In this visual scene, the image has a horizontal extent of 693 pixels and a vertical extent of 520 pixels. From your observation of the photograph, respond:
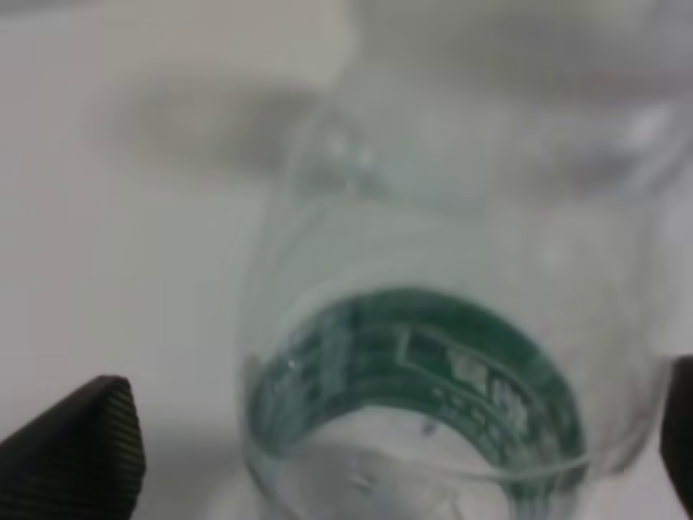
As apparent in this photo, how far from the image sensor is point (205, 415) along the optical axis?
0.182 meters

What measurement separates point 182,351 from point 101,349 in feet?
0.075

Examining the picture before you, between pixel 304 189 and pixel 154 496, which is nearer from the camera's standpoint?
pixel 154 496

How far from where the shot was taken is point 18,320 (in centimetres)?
19.7

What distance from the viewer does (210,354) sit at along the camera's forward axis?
7.71 inches

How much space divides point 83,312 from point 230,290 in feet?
0.145

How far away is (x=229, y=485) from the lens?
0.169m

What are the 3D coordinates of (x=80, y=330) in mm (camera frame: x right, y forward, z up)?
(-78, 196, -22)

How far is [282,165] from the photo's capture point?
0.855ft

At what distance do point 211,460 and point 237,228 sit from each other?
88mm

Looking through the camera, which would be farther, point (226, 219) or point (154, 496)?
point (226, 219)

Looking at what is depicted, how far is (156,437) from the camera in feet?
0.577

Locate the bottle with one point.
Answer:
[434, 358]

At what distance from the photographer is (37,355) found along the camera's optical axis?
188 mm

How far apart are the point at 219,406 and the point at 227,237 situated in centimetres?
6.7

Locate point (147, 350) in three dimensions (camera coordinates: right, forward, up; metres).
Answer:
(-0.058, 0.194, -0.028)

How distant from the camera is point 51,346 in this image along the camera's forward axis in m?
0.191

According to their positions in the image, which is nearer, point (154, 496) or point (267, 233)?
point (154, 496)
